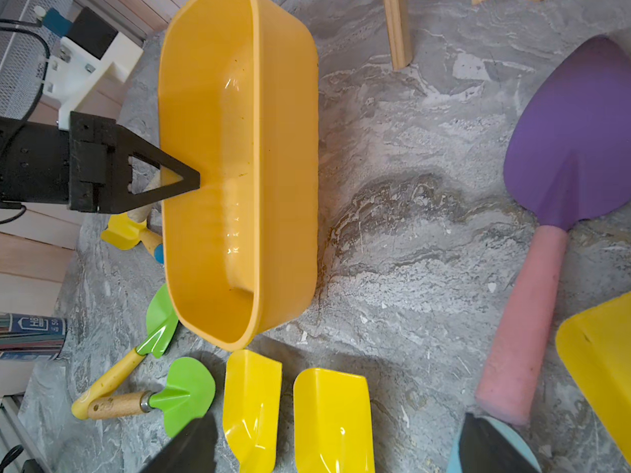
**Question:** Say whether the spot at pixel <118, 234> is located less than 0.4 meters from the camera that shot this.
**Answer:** No.

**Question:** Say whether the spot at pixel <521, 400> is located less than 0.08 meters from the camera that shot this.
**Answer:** No.

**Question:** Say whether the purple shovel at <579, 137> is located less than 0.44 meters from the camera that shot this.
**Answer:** Yes.

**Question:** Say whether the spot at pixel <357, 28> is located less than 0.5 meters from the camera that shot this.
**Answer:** Yes.

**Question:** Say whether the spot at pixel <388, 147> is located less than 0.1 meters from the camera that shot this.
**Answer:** No.

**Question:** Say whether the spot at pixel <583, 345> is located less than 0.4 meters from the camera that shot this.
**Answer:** Yes.

